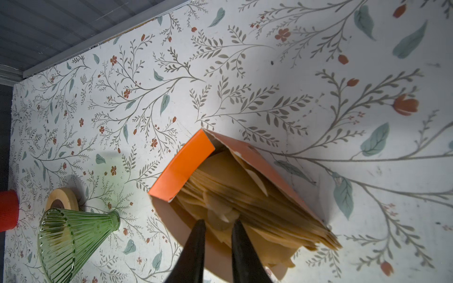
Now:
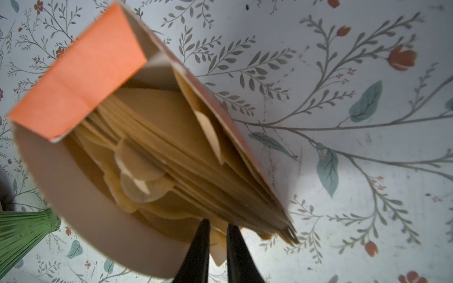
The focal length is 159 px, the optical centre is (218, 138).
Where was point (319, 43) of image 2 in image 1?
[332, 91]
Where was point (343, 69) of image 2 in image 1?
[353, 112]
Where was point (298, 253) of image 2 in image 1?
[318, 266]
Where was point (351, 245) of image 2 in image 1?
[368, 264]
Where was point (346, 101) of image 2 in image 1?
[357, 139]
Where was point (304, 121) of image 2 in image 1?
[321, 153]
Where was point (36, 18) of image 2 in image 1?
[111, 68]
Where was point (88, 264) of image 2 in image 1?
[139, 261]
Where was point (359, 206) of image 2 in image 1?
[373, 229]
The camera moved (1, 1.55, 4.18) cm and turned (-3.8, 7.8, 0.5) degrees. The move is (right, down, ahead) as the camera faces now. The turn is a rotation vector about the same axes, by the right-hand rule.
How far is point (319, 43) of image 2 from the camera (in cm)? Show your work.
Same point in image 1: (332, 91)
Lens distortion: small, but non-square pixels can throw off triangulation
Estimated depth ~ 12.6 cm
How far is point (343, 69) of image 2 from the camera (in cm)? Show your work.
Same point in image 1: (353, 112)
Lens distortion: small, but non-square pixels can throw off triangulation
Estimated depth ~ 12.2 cm
